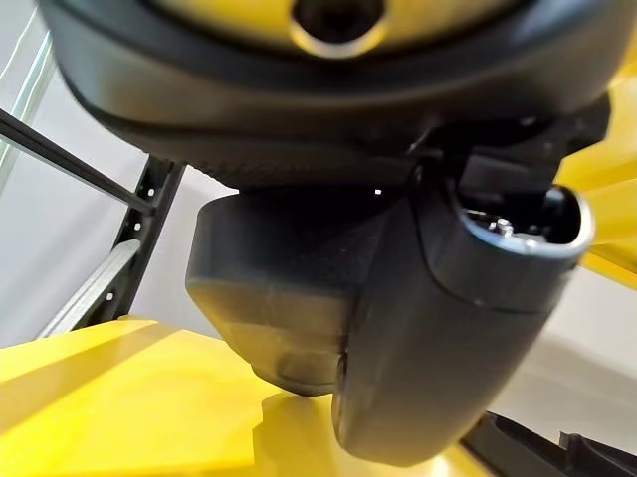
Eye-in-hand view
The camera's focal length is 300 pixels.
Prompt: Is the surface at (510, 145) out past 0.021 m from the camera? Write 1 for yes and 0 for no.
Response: 1

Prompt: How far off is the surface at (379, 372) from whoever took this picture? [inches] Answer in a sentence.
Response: Measured from the camera, the surface at (379, 372) is 2.9 in away.

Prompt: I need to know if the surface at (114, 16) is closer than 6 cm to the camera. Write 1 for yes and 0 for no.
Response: 1

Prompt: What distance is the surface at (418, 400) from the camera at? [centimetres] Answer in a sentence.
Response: The surface at (418, 400) appears at a camera distance of 7.4 cm.

